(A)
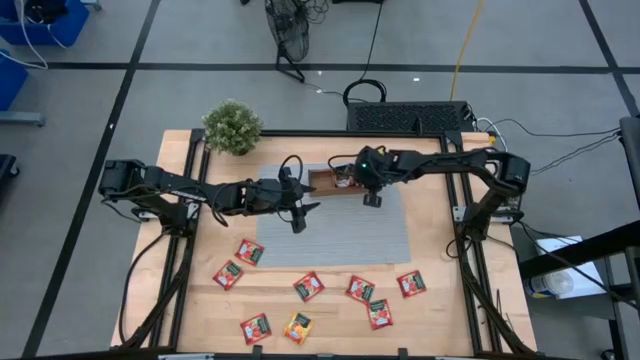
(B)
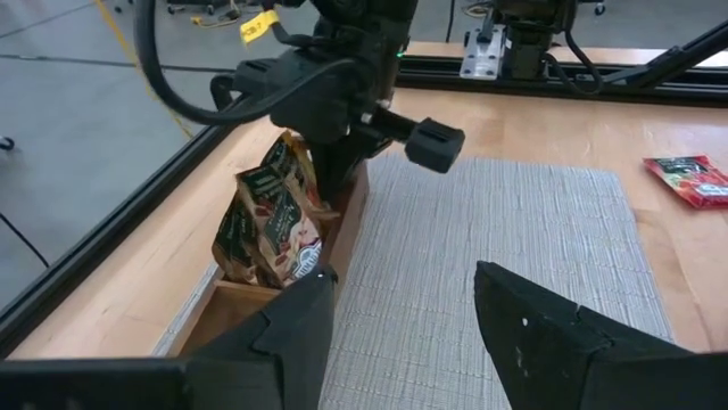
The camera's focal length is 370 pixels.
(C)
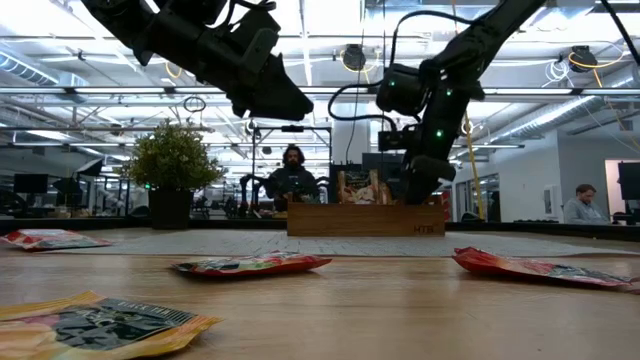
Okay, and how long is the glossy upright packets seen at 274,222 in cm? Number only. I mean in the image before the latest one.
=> 10.7
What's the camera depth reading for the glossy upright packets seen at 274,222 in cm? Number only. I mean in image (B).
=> 24.0
